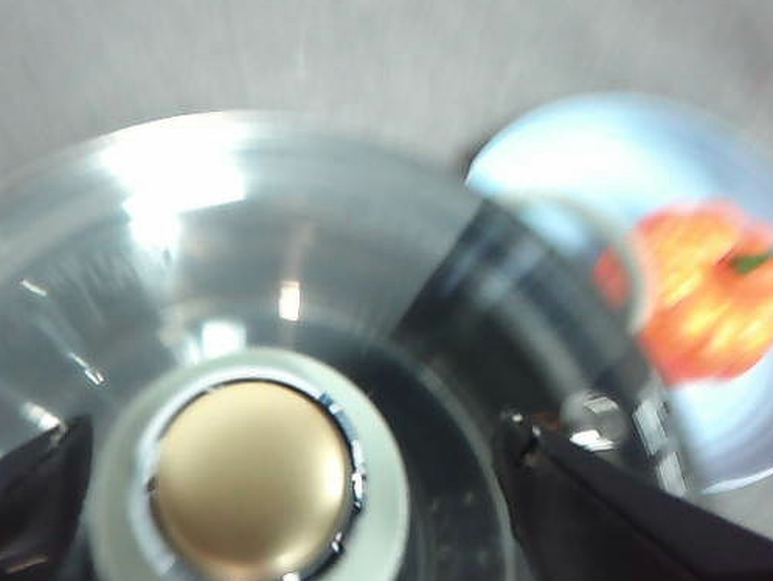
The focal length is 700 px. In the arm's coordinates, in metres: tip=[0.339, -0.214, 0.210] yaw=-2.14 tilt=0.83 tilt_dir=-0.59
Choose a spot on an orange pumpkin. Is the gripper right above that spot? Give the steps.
Orange pumpkin: at (710, 258)
Spot straight below the gripper: (294, 448)
Error right in the image ≈ 0.188 m
Error up in the image ≈ 0.119 m
Image right, in the arm's axes = (cos(yaw), sin(yaw)) = (cos(-2.14), sin(-2.14)) = (-0.539, -0.842)
Image up, in the arm's axes = (-sin(yaw), cos(yaw)) = (0.842, -0.539)
Move = error right * image right + error up * image up = 0.188 * (-0.539, -0.842) + 0.119 * (0.842, -0.539) = (-0.001, -0.222) m
New position = tip + move = (0.339, -0.214) + (-0.001, -0.222) = (0.338, -0.436) m
Distance to move = sqrt((-0.001)^2 + (-0.222)^2) = 0.222 m
Lined up (within 0.02 m)? 0.222 >= 0.02, so no
